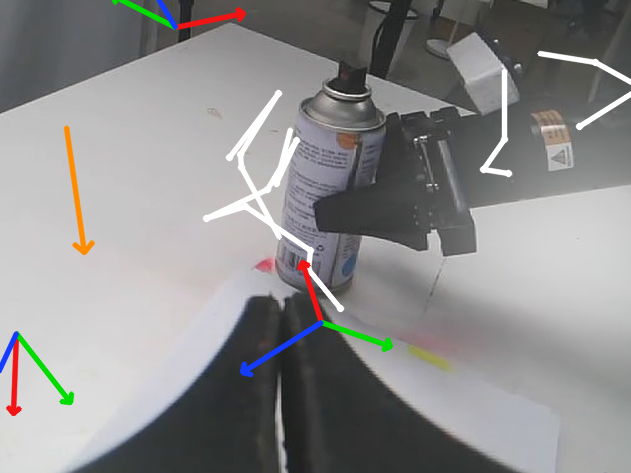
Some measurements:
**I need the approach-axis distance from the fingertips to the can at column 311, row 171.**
The approach depth from the fingertips to the can at column 311, row 171 is about 27.5 cm.

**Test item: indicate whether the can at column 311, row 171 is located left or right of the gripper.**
Relative to the end effector, the can at column 311, row 171 falls on the right.

